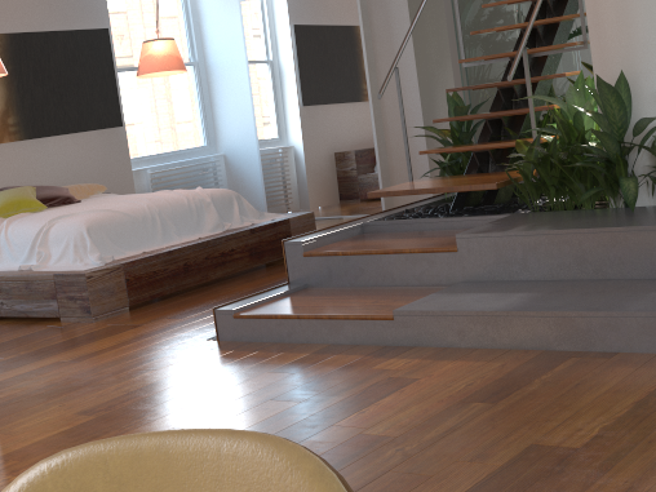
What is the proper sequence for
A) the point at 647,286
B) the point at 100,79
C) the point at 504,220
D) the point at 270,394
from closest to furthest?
the point at 270,394 → the point at 647,286 → the point at 504,220 → the point at 100,79

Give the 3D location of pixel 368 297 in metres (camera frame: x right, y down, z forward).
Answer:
(0.18, 0.24, 5.33)

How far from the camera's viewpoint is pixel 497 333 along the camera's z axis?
4577 millimetres

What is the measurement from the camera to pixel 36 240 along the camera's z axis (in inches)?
278

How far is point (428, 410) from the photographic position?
3.86m

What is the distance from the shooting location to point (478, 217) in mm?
5848

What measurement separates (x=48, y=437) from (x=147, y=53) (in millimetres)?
4159

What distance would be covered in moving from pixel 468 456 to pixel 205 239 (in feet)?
13.6

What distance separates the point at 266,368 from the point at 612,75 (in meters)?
2.13

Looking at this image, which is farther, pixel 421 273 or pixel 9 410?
pixel 421 273

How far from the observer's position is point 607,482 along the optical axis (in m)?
3.02

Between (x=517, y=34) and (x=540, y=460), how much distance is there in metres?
5.42

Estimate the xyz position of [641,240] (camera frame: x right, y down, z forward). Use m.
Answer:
(1.28, -0.02, 4.80)

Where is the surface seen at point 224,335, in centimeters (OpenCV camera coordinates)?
(-49, 42, 542)

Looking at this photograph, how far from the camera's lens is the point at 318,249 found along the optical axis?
5.85 meters

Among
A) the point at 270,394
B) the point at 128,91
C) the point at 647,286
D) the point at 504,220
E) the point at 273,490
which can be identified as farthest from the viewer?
the point at 128,91

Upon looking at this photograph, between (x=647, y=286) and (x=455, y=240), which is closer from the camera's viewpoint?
(x=647, y=286)

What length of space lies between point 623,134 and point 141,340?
251 centimetres

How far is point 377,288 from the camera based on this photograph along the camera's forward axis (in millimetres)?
5542

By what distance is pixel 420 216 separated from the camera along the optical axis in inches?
250

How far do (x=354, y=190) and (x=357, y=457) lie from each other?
6.73 meters

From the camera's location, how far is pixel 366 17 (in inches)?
386

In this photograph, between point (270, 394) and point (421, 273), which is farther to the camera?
point (421, 273)
